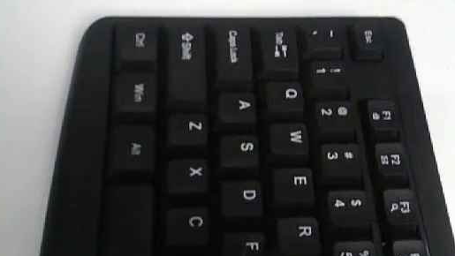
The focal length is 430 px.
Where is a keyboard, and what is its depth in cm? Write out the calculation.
Location: (140, 170)
Endpoints: (47, 213), (446, 213)
Span in pixels = 446 - 47 = 399 px
True span ≈ 14.3 cm
Distance from the camera = focal length * true span / span in pixels = 430 * 14.3 / 399 = 15.4 cm
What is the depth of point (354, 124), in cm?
16.8
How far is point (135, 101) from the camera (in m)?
0.16
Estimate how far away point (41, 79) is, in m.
0.18
